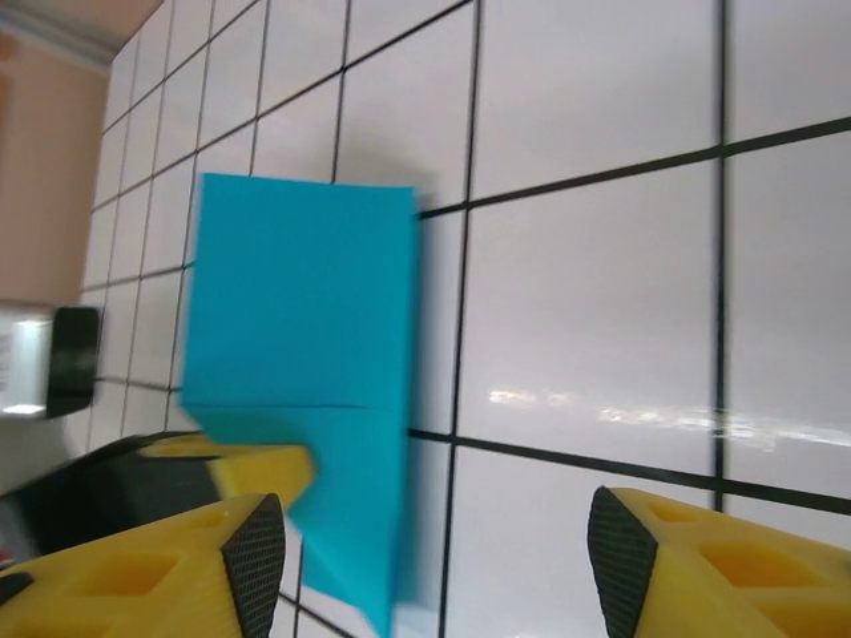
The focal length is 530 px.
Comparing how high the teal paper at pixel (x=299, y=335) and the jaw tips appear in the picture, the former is higher.
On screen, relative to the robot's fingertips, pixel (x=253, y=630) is lower.
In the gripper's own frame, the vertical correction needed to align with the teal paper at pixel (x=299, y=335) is 4cm down.
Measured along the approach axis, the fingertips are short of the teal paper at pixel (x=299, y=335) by 14cm.
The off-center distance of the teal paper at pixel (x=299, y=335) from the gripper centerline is 6cm left.
